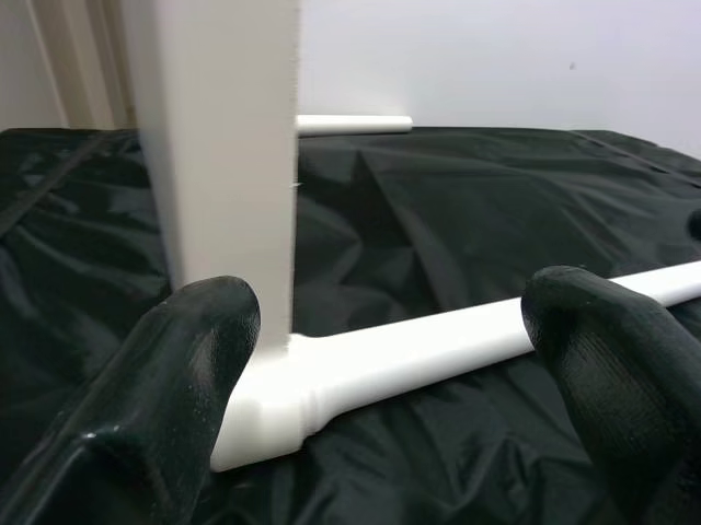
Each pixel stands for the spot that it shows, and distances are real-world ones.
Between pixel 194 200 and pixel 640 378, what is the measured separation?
0.118 metres

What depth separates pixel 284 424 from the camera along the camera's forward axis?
0.171 metres

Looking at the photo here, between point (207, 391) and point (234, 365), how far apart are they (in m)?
0.013

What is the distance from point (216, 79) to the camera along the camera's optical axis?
126 mm

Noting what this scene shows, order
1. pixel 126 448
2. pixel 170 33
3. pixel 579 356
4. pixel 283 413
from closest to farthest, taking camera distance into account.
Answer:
pixel 126 448 < pixel 579 356 < pixel 170 33 < pixel 283 413

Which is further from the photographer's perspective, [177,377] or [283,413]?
[283,413]

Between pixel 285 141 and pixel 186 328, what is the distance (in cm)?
8.5

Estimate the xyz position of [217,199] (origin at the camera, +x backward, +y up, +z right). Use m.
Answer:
(-0.139, 0.020, -0.042)

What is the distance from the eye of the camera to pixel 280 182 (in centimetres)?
14.6

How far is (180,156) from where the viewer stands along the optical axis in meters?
0.128

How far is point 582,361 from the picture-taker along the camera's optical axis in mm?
78

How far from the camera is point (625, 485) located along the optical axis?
0.226 ft

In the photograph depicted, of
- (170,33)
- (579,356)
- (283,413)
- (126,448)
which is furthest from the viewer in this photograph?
(283,413)

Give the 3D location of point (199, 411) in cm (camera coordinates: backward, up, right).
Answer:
(-7.0, -2.3, -2.4)

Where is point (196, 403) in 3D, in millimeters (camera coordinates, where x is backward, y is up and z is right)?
(-69, -22, -24)

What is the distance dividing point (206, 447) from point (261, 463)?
0.389ft

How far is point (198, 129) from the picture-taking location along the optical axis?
0.129 meters

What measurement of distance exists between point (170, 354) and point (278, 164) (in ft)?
0.295

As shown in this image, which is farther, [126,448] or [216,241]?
[216,241]

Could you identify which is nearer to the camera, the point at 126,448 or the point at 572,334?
the point at 126,448

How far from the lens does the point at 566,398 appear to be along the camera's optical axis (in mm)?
86

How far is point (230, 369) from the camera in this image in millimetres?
83
